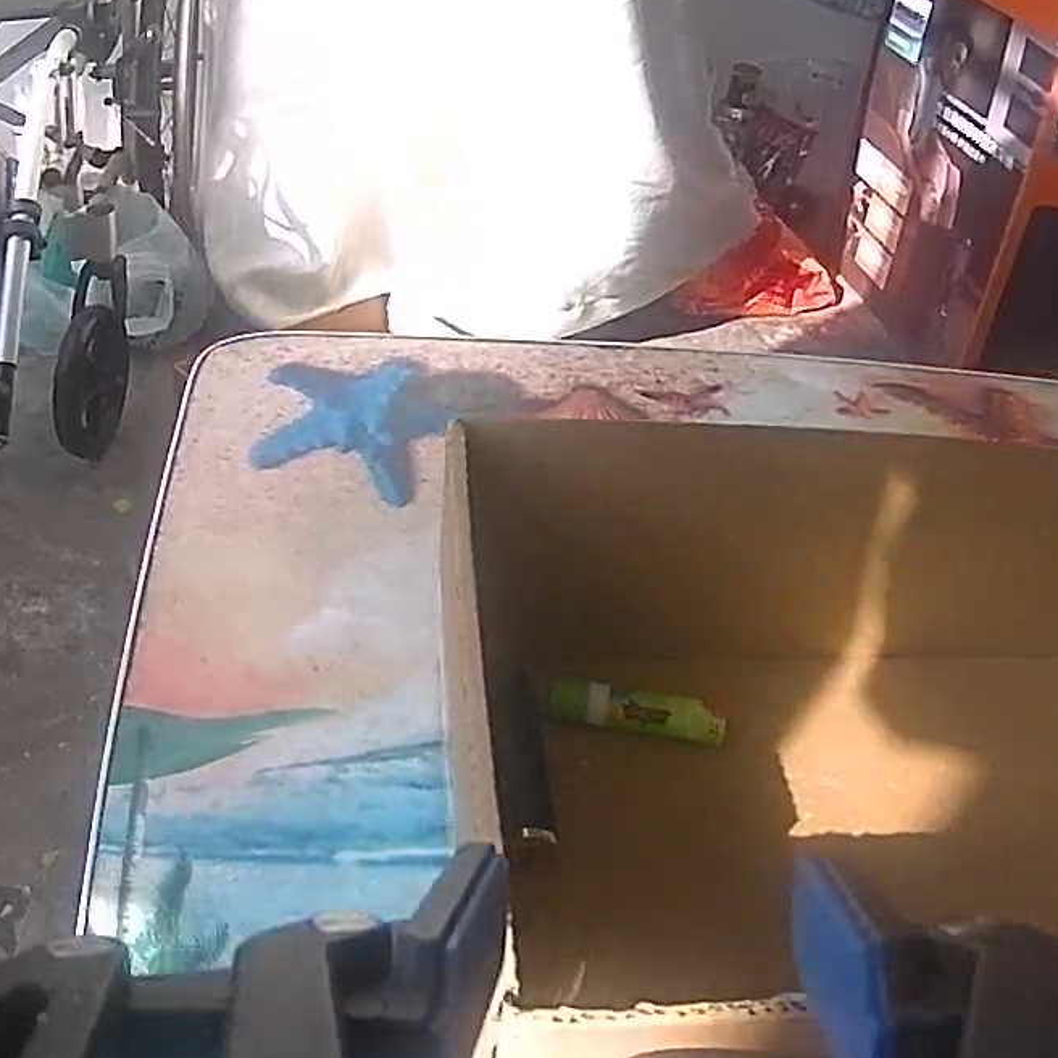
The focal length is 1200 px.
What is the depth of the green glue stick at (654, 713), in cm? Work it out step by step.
True size ≈ 6.8 cm
Edges: (546, 696), (724, 725)
Size in the image = √((724 - 546)² + (725 - 696)²) = 180 px
Depth = focal length · true size / size in the image = 1200 · 6.8 / 180 = 45.3 cm
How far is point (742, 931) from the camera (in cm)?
40.5
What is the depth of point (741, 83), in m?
1.975
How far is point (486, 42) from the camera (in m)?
1.180
